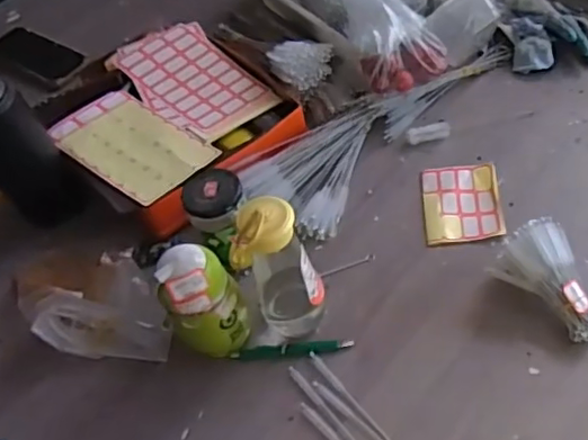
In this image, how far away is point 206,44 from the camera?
0.997 metres

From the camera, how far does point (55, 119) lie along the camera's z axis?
0.929 m

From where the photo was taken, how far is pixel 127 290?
0.823 meters

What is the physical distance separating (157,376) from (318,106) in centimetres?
41.6

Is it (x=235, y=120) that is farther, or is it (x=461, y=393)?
(x=235, y=120)

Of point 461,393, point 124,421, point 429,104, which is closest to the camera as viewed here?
point 461,393

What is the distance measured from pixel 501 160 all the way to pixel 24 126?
0.586 meters

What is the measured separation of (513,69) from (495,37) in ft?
0.219

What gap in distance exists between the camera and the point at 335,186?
33.88 inches

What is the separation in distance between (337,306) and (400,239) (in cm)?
11.9

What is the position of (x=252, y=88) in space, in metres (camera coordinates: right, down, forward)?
(-0.052, -0.188, 0.946)

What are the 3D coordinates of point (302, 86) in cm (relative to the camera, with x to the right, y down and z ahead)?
(1.6, -18.8, 91.7)

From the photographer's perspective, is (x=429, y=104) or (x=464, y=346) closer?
(x=464, y=346)

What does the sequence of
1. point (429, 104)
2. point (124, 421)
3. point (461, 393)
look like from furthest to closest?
point (429, 104), point (124, 421), point (461, 393)

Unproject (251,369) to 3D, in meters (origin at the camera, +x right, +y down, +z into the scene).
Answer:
(-0.041, 0.165, 0.748)

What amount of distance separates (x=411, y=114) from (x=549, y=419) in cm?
46.3

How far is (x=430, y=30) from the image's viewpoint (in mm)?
894

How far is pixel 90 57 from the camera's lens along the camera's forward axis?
110.1 cm

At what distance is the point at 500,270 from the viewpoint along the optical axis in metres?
0.735

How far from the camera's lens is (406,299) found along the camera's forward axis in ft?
2.479

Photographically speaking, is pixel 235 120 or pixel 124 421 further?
pixel 235 120

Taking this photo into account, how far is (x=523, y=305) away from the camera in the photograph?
28.14 inches

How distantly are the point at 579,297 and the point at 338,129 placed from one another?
408mm
